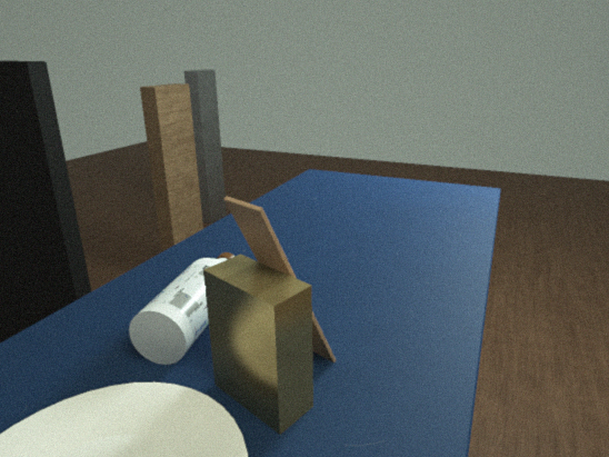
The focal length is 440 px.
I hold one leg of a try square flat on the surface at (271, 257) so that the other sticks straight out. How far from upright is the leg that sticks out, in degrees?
65°
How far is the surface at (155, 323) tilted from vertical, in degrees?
0°
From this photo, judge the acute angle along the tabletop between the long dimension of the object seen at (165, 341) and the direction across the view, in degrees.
76°
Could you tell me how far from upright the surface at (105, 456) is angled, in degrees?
90°
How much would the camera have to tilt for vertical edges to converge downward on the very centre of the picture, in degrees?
68°
